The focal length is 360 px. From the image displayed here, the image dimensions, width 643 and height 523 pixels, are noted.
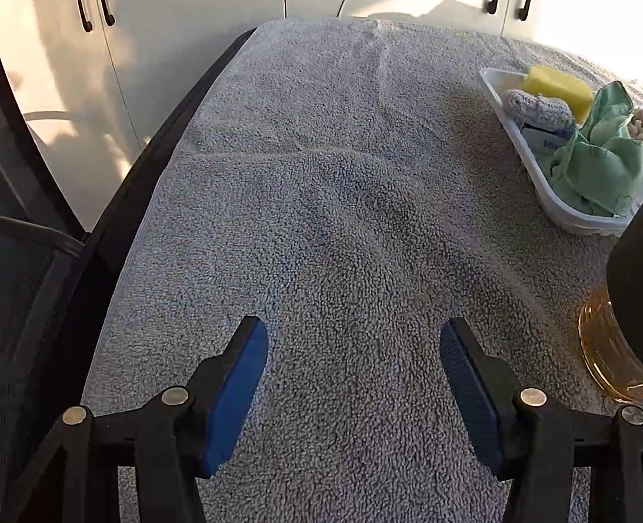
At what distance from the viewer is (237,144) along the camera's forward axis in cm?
25.1

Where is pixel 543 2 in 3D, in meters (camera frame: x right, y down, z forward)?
(0.377, -0.442, 0.418)

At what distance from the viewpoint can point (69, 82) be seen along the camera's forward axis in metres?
0.609

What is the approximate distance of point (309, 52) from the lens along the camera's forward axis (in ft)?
1.180

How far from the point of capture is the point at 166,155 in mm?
254

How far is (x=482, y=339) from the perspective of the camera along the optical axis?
0.512 ft

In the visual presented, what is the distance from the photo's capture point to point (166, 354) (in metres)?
0.156

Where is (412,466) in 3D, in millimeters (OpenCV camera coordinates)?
(34, 82, 124)

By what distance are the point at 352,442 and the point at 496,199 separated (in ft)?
0.556

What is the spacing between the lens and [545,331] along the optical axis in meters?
0.152

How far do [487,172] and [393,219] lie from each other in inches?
3.42

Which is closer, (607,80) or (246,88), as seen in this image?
(246,88)

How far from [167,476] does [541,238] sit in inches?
8.50

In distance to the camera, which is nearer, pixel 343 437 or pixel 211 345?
pixel 343 437

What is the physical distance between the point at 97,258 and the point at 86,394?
3.51 inches

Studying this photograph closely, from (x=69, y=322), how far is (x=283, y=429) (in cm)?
13.5

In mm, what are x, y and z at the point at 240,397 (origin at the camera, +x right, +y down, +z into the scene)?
(-22, 36, 91)

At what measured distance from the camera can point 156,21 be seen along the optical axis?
1.683ft

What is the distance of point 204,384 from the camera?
84 millimetres

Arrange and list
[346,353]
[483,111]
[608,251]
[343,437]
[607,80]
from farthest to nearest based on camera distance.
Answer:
[607,80]
[483,111]
[608,251]
[346,353]
[343,437]

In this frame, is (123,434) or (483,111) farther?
(483,111)

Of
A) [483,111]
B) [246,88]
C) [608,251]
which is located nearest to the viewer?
[608,251]

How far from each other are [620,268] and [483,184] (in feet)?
0.402
